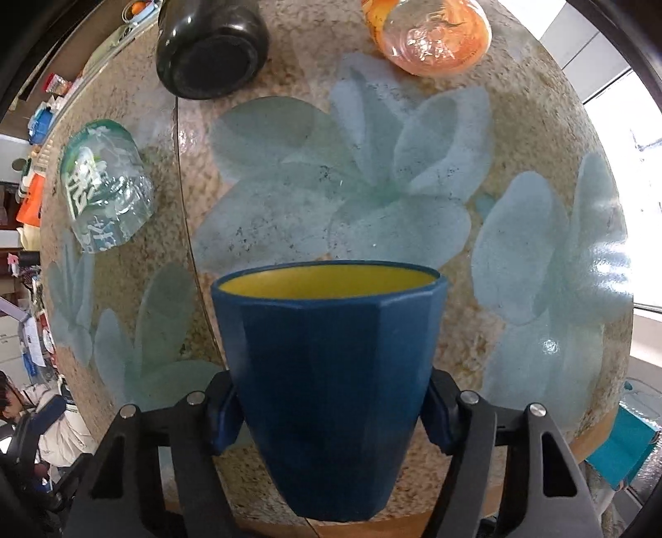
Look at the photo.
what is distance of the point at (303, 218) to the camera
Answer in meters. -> It's 0.126 m away.
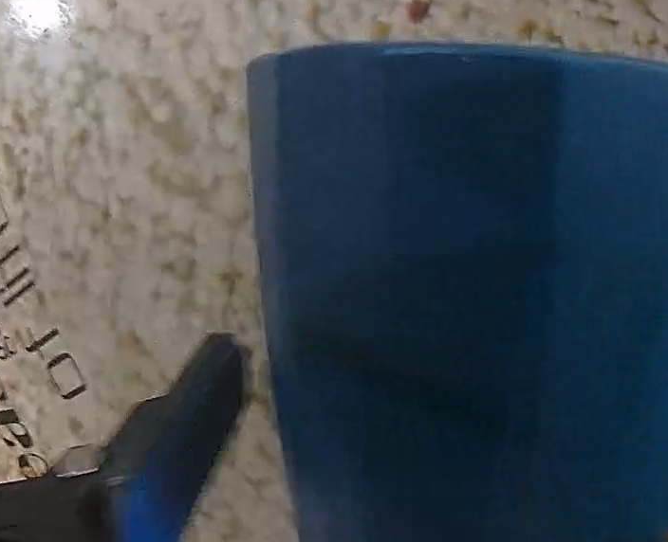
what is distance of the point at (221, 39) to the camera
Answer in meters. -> It's 0.128 m away.
